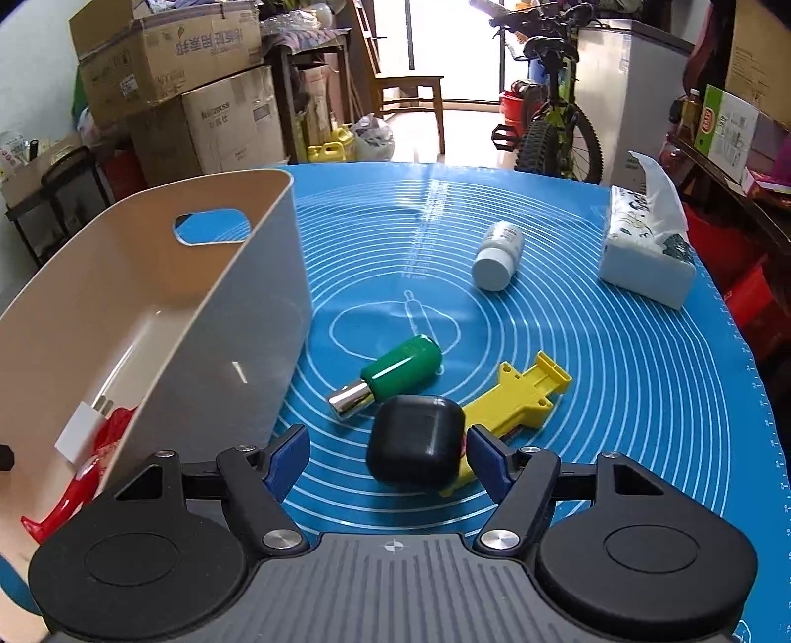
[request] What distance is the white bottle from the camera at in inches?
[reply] Looks like 10.9 inches.
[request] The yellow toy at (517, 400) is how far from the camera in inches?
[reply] 7.9 inches from the camera.
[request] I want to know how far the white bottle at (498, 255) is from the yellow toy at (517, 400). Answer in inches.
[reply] It comes to 5.1 inches.
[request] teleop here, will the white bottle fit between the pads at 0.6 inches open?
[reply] No
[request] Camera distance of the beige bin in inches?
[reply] I'd say 11.3 inches.
